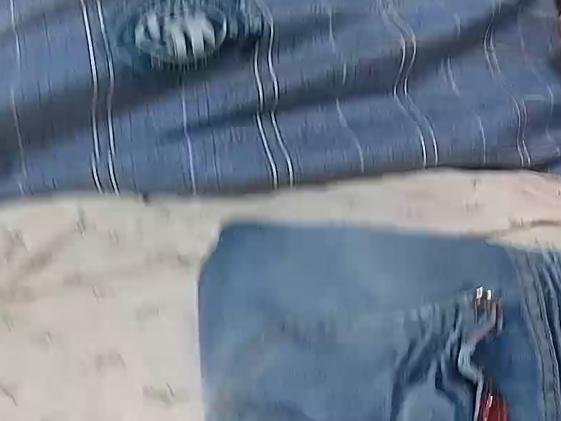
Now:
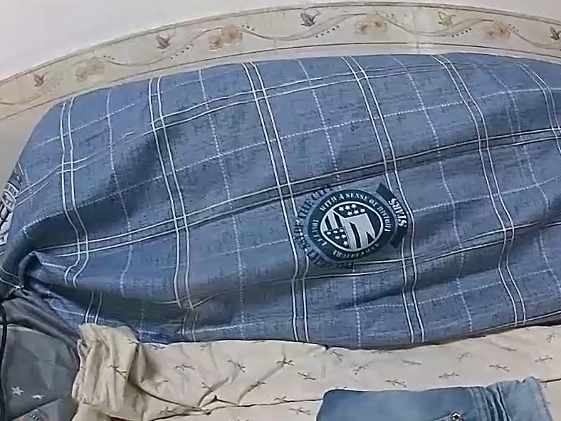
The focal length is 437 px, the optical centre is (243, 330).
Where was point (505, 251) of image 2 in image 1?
[403, 74]
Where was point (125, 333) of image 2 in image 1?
out of view
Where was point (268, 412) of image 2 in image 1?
[55, 301]
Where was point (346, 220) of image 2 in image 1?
[173, 24]
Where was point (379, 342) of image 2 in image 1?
[223, 184]
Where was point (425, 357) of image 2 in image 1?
[297, 204]
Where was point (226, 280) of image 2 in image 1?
out of view
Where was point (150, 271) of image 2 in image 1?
out of view
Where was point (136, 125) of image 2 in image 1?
out of view
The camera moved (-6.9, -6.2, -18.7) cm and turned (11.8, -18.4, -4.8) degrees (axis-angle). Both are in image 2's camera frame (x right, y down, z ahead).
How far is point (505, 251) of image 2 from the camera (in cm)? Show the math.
Match in image 1: (403, 74)
Lens distortion: too large to triangulate
Estimated depth ≈ 53.7 cm
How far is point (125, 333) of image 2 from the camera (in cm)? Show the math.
Match in image 1: out of view, so can't triangulate
Estimated depth ≈ 53.3 cm
